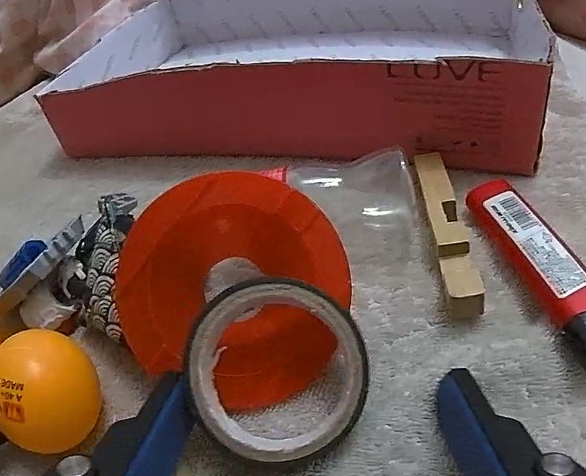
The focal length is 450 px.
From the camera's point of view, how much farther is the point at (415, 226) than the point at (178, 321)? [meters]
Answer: 0.03 m
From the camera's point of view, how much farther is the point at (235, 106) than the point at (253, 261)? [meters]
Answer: 0.05 m
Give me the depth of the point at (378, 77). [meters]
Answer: 0.16 m
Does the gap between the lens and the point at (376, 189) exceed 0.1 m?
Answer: yes
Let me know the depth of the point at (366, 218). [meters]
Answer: 0.16 m
